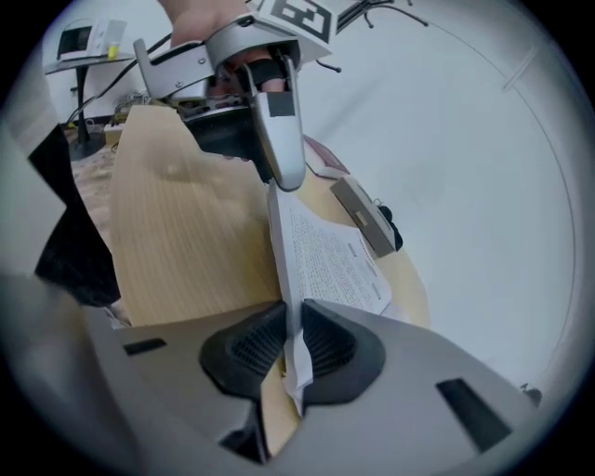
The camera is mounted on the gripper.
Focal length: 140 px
### Give me the direct distance from the surface at [208, 157] to the surface at [403, 250]. Report lengths in metres. Return JSON.
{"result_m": 0.964}

### Checking: how far is the surface at [234, 112] from my camera right now (metres)? Return JSON.
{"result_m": 0.100}

### How much extra depth does the surface at [403, 250] have over the surface at [280, 163] (metres)? Return JSON.
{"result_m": 0.623}

### please estimate depth for the surface at [422, 221]
Report lengths in metres. Return JSON.
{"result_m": 0.670}

### From this vantage point, how far off is the surface at [391, 156] (metres)? Return JSON.
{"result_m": 0.684}

